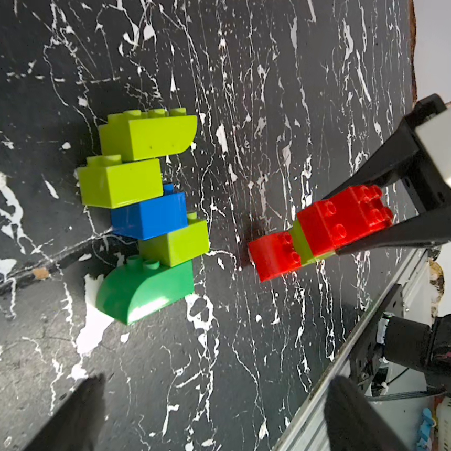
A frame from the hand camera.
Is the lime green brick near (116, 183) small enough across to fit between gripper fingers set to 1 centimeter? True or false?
False.
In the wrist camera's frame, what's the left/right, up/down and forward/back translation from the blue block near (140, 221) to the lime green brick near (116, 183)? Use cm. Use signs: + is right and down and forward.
(-0.9, -1.7, -1.3)
